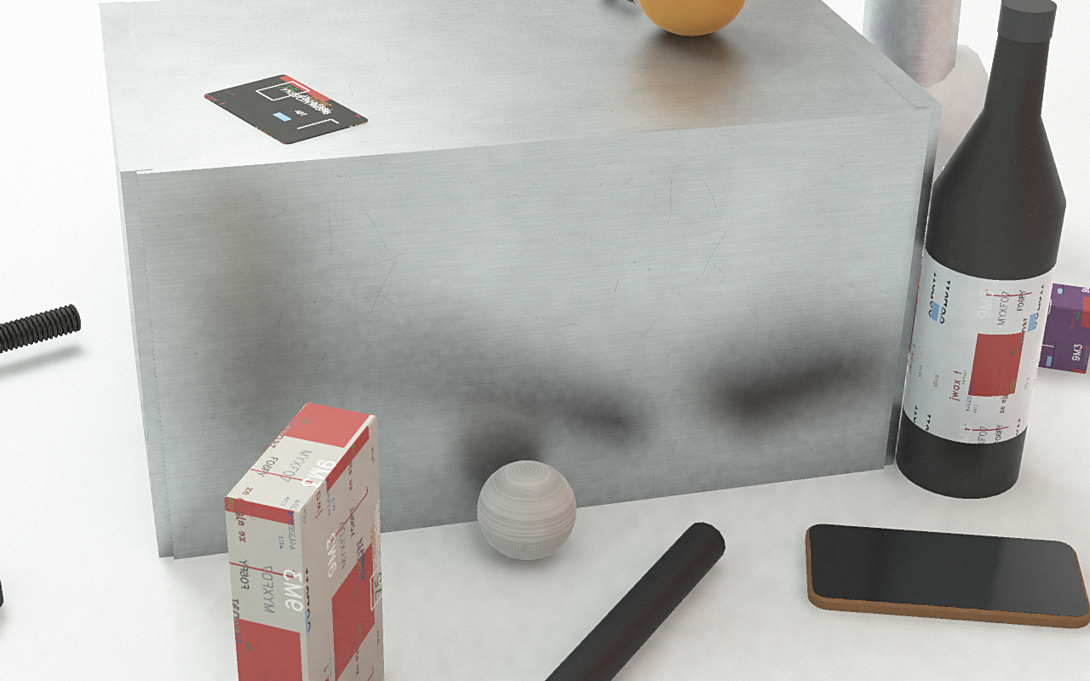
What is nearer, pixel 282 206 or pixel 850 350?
pixel 282 206

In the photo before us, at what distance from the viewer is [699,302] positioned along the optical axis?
1.05m

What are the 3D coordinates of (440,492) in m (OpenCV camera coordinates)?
(-0.061, 0.089, 1.072)

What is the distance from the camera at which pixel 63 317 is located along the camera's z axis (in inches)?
48.94

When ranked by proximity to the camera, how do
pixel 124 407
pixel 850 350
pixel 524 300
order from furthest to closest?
pixel 124 407 > pixel 850 350 > pixel 524 300

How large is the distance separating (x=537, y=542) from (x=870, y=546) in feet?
0.64

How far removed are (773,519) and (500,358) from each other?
0.646 ft

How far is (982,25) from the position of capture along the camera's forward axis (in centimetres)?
186.6

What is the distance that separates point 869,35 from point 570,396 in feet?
1.50

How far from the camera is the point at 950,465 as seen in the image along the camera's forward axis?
3.644 feet

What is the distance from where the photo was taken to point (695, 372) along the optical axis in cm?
107.6

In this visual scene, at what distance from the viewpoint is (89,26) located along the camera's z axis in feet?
5.93

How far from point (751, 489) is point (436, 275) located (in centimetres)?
25.6

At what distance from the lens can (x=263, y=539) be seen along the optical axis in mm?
818

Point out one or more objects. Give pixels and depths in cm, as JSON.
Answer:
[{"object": "bottle", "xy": [986, 279], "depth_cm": 104.7}, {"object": "phone", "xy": [945, 576], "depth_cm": 103.7}]

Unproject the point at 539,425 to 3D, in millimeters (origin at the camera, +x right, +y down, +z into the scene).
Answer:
(-3, 49, 1067)

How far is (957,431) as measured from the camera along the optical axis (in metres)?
1.10

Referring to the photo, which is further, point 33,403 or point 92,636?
point 33,403
